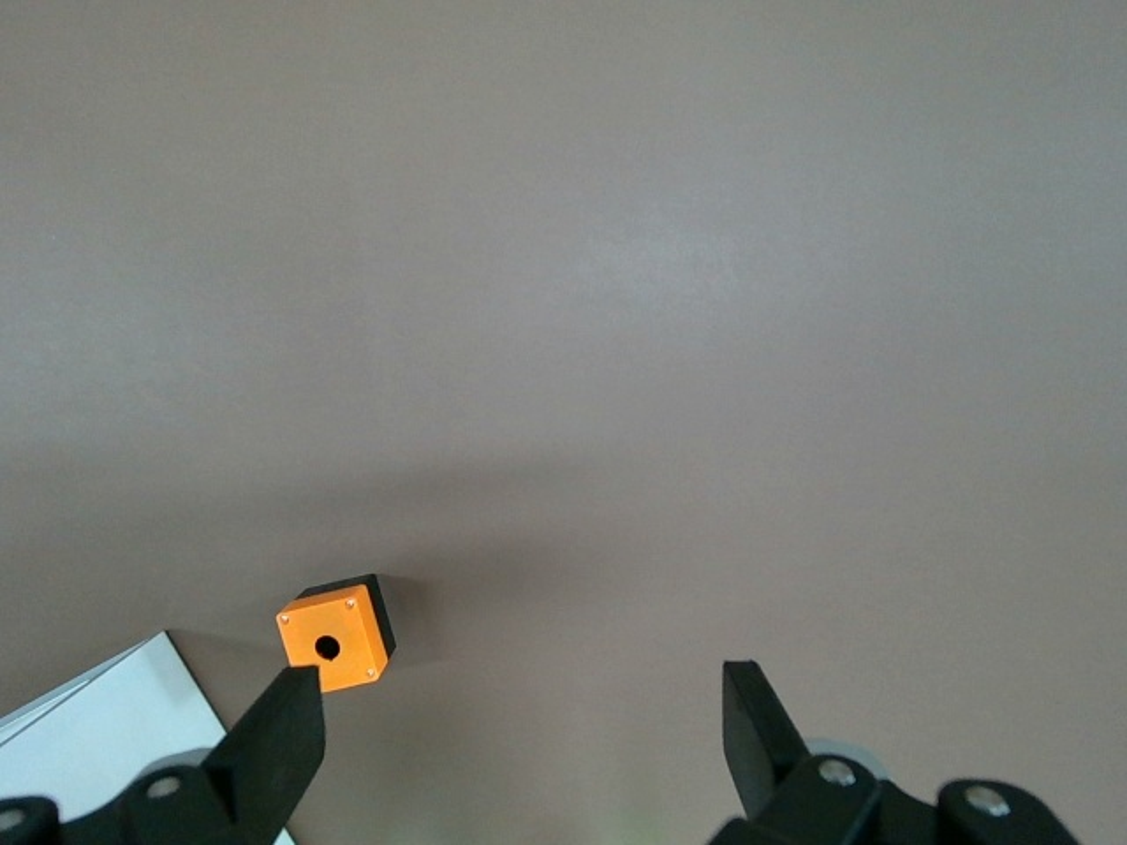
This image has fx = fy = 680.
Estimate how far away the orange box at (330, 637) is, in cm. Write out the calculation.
Physical size ≈ 8.8 cm
Opposite edges: (286, 650), (388, 622)
Size in pixels = √((388 - 286)² + (650 - 622)²) = 106 px
Distance = focal length × physical size / size in pixels = 680 × 8.8 / 106 = 56.5 cm
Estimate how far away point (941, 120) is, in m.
0.58
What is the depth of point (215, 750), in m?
0.12
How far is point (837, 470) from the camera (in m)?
0.62
